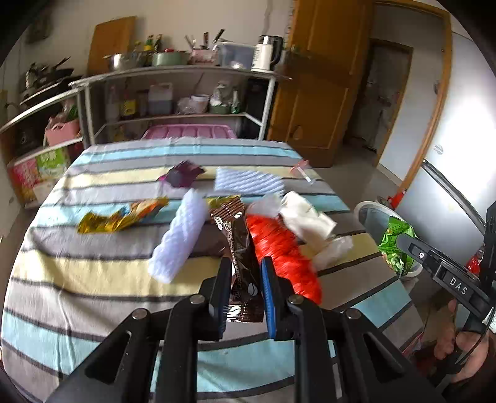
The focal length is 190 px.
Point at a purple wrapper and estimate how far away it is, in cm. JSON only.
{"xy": [181, 174], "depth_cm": 26.1}
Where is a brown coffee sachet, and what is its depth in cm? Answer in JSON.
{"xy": [237, 236], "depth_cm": 13.0}
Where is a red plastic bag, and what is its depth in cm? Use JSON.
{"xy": [279, 248], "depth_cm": 17.5}
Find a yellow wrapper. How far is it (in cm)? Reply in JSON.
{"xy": [121, 214], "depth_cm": 20.8}
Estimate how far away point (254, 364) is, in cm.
12.6
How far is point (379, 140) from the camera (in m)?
2.830
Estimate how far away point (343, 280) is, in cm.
20.6
